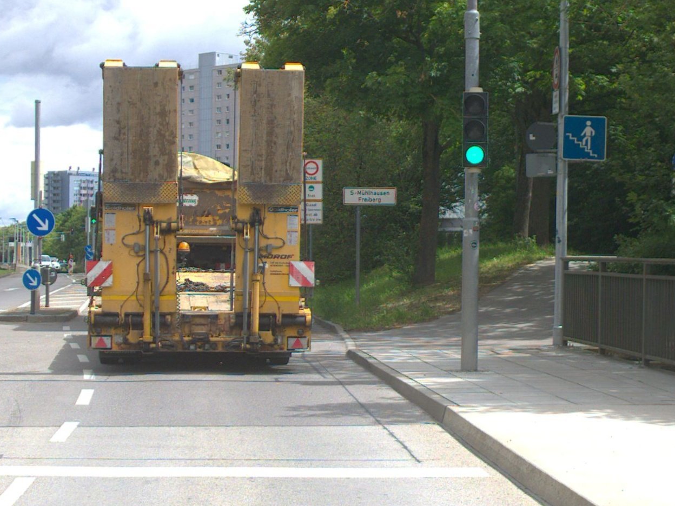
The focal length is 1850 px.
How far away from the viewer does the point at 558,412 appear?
15.4 metres

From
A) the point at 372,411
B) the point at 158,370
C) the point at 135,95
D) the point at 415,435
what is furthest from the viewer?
the point at 158,370

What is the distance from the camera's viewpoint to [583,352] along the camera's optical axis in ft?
78.5

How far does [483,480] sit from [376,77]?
22.6 m

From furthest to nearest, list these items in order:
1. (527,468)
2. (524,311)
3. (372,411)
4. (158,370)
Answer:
1. (524,311)
2. (158,370)
3. (372,411)
4. (527,468)

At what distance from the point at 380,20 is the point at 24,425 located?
20.1 meters

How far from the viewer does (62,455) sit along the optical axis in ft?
43.7

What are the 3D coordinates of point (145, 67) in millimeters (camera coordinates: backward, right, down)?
(-20105, -2084, -2002)

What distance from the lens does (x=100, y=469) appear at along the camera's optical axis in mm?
12637

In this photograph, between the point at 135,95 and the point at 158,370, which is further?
the point at 158,370

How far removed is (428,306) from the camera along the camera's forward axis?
1361 inches

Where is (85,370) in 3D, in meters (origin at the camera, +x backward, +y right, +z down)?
(-21.61, -2.95, 1.37)

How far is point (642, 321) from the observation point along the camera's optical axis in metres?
21.2

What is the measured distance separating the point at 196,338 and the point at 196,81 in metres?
2.82

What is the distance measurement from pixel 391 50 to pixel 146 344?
15225mm

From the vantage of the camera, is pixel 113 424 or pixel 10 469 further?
pixel 113 424

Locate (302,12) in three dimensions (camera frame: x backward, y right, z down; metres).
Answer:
(-34.38, -0.65, -4.43)

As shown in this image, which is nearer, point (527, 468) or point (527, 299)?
point (527, 468)

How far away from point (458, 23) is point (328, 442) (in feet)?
63.0

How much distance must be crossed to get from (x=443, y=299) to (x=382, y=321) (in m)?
2.71

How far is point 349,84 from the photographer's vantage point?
34360 mm

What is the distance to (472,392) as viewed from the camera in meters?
17.6

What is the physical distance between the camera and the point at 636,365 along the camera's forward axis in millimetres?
21513
